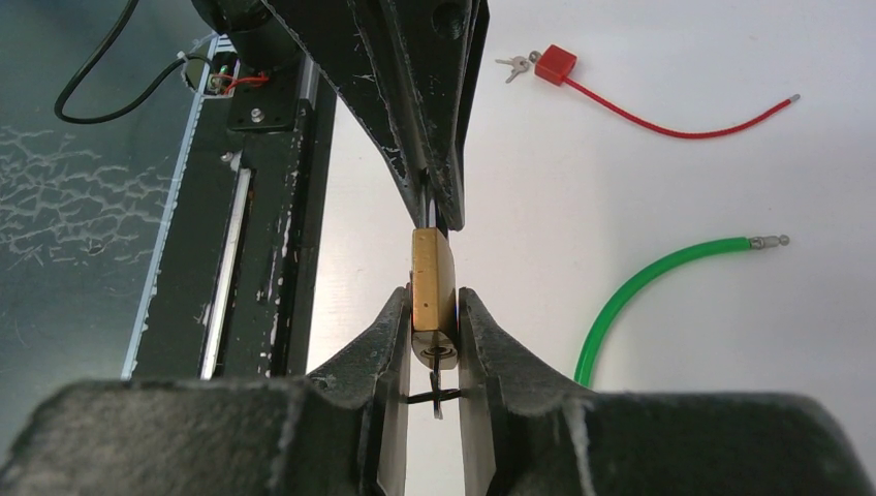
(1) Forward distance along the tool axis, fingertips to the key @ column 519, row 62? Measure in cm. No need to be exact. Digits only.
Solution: 37
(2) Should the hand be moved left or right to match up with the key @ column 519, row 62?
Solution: right
